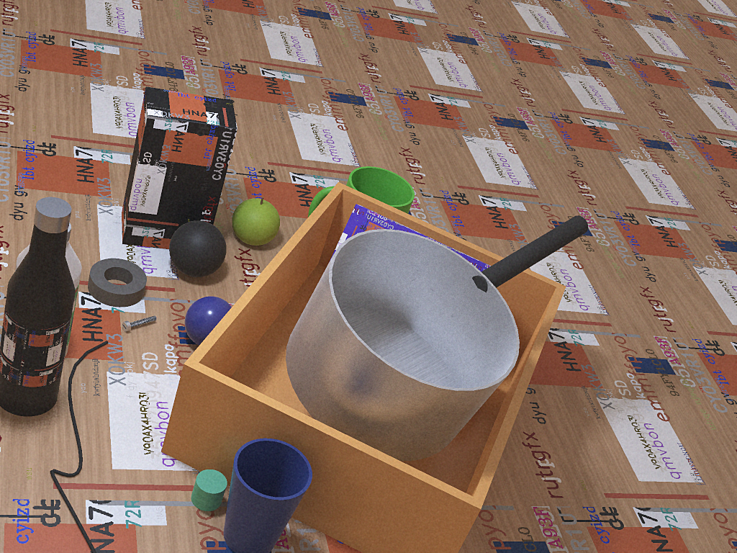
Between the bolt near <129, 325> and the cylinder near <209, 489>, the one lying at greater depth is the bolt.
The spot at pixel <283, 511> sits 97.2 cm from the camera.
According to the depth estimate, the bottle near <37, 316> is 99.4 cm from the camera.
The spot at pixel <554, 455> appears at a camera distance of 124.7 cm.
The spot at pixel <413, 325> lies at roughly 117.9 cm from the camera.
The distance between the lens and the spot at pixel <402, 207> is 135.1 cm.
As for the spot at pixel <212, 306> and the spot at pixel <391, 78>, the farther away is the spot at pixel <391, 78>.
